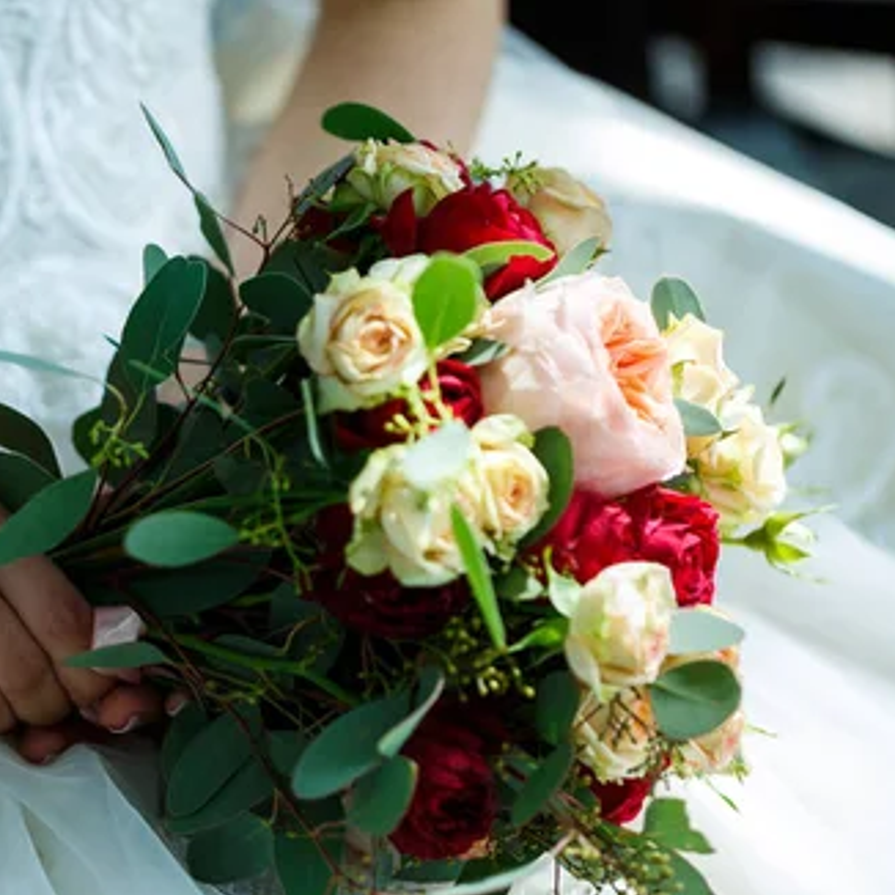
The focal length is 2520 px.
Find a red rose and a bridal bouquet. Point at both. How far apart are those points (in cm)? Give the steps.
Red rose: at (641, 539), depth: about 79.3 cm
Bridal bouquet: at (361, 555), depth: about 75.4 cm
Offset in the image plane: about 9.0 cm
Depth offset = 79.3 - 75.4 = 3.9 cm
Total distance = sqrt(offset in the image plane^2 + depth offset^2) = sqrt(9.0^2 + 3.9^2) = 9.8 cm
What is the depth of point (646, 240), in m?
1.18
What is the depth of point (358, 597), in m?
0.78
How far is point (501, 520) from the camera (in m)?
0.75
